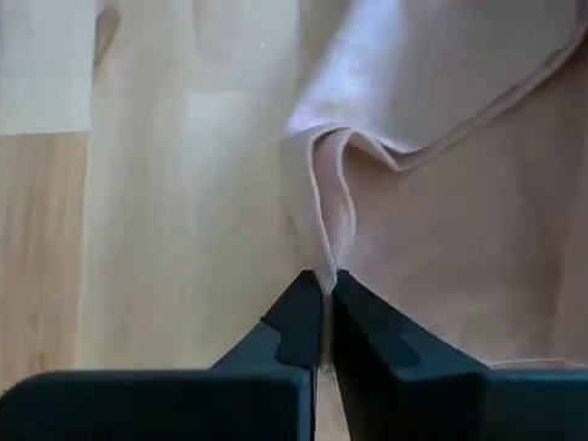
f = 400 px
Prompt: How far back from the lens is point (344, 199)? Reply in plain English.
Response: In camera coordinates, point (344, 199) has a depth of 13.2 centimetres.

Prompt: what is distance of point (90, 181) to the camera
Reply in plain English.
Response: Point (90, 181) sits 15.7 centimetres from the camera.

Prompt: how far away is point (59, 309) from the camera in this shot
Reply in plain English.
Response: In camera coordinates, point (59, 309) has a depth of 15.3 centimetres.

